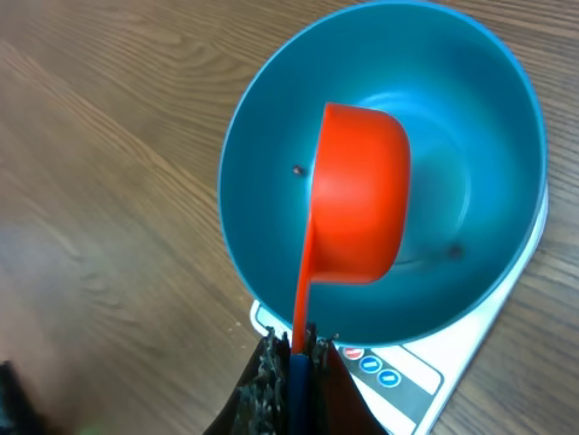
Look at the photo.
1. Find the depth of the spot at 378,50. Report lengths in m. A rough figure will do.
0.21 m
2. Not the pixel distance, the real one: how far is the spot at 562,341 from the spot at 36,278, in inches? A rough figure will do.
23 in
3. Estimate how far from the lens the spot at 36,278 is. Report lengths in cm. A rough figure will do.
54 cm
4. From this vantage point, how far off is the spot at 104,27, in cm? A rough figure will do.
52 cm
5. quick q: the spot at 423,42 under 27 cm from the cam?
yes
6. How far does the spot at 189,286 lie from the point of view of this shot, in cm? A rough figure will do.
38 cm
